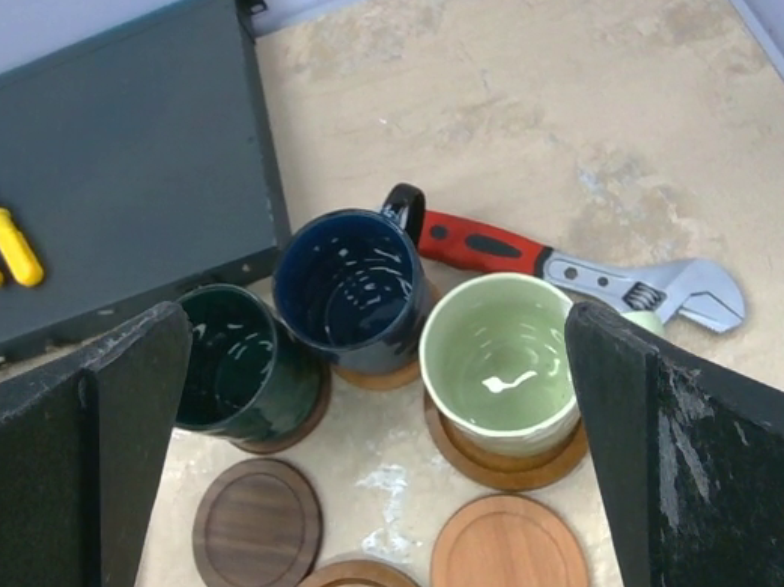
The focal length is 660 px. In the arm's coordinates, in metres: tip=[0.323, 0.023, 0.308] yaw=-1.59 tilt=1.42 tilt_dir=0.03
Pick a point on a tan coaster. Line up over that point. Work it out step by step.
Tan coaster: pixel (506, 548)
Where the gripper would land: (516, 499)
Gap right in the image: about -0.008 m
Gap up in the image: about -0.027 m
Image right, in the arm's axes = (cos(yaw), sin(yaw)) = (cos(-1.59), sin(-1.59)) = (-0.019, -1.000)
Image up, in the arm's axes = (-sin(yaw), cos(yaw)) = (1.000, -0.019)
Move = gap right * image right + gap up * image up = -0.008 * (-0.019, -1.000) + (-0.027) * (1.000, -0.019) = (-0.027, 0.009) m
New position = tip + move = (0.323, 0.023) + (-0.027, 0.009) = (0.296, 0.032) m
Distance to move = sqrt((-0.027)^2 + 0.009^2) = 0.028 m
Lined up to begin with (within 0.02 m)? 0.028 >= 0.02, so no
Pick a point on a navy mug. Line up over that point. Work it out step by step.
Navy mug: pixel (351, 288)
Where the gripper would land: (516, 499)
Gap right in the image: about -0.098 m
Gap up in the image: about 0.139 m
Image right, in the arm's axes = (cos(yaw), sin(yaw)) = (cos(-1.59), sin(-1.59)) = (-0.019, -1.000)
Image up, in the arm's axes = (-sin(yaw), cos(yaw)) = (1.000, -0.019)
Move = gap right * image right + gap up * image up = -0.098 * (-0.019, -1.000) + 0.139 * (1.000, -0.019) = (0.141, 0.095) m
New position = tip + move = (0.323, 0.023) + (0.141, 0.095) = (0.464, 0.118) m
Distance to move = sqrt(0.141^2 + 0.095^2) = 0.170 m
Lined up to begin with (within 0.02 m)? 0.170 >= 0.02, so no
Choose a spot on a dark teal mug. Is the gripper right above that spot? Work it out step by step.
Dark teal mug: pixel (285, 371)
Where the gripper would land: (516, 499)
Gap right in the image: about -0.119 m
Gap up in the image: about 0.065 m
Image right, in the arm's axes = (cos(yaw), sin(yaw)) = (cos(-1.59), sin(-1.59)) = (-0.019, -1.000)
Image up, in the arm's axes = (-sin(yaw), cos(yaw)) = (1.000, -0.019)
Move = gap right * image right + gap up * image up = -0.119 * (-0.019, -1.000) + 0.065 * (1.000, -0.019) = (0.067, 0.118) m
New position = tip + move = (0.323, 0.023) + (0.067, 0.118) = (0.390, 0.141) m
Distance to move = sqrt(0.067^2 + 0.118^2) = 0.136 m
Lined up (within 0.02 m)? 0.136 >= 0.02, so no
